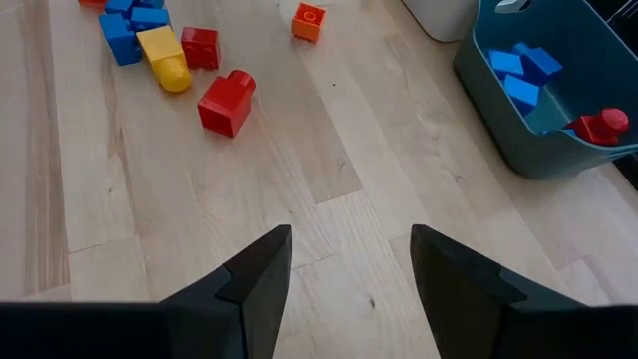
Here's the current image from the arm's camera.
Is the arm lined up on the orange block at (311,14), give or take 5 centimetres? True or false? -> False.
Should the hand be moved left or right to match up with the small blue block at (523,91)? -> right
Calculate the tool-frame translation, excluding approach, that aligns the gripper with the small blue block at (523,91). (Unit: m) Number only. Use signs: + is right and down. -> (0.204, -0.027)
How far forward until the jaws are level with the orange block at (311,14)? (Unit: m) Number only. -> 0.304
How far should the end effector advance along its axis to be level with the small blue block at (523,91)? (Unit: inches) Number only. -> 10.1
